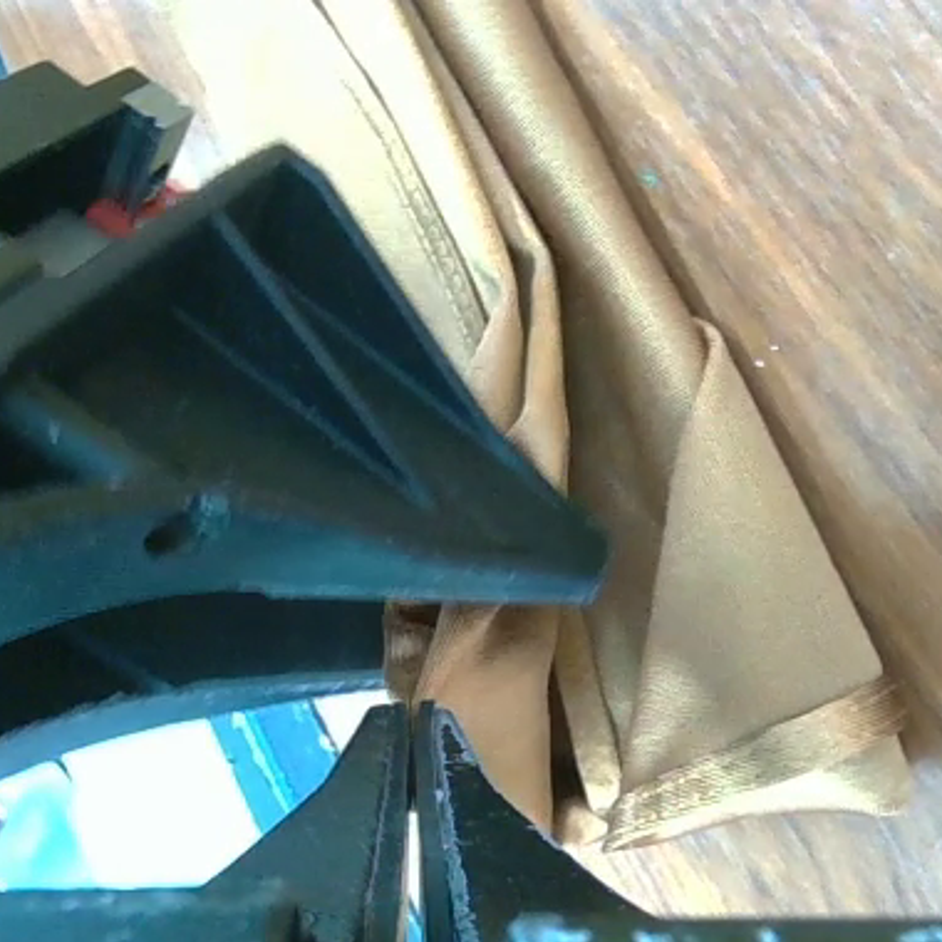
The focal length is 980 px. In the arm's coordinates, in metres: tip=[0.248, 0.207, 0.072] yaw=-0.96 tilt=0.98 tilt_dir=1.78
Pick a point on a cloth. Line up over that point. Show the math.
Cloth: at (720, 682)
Where the gripper would land: (646, 623)
Error right in the image ~ 0.020 m
Error up in the image ~ -0.001 m
Image right, in the arm's axes = (cos(yaw), sin(yaw)) = (cos(-0.96), sin(-0.96)) = (0.574, -0.819)
Image up, in the arm's axes = (-sin(yaw), cos(yaw)) = (0.819, 0.574)
Move = error right * image right + error up * image up = 0.020 * (0.574, -0.819) + (-0.001) * (0.819, 0.574) = (0.011, -0.017) m
Target = tip + move = (0.248, 0.207) + (0.011, -0.017) = (0.259, 0.190) m
Distance to move = sqrt(0.011**2 + (-0.017)**2) = 0.02025 m
Lined up before moving (within 0.02 m)? 0.02025 >= 0.02, so no
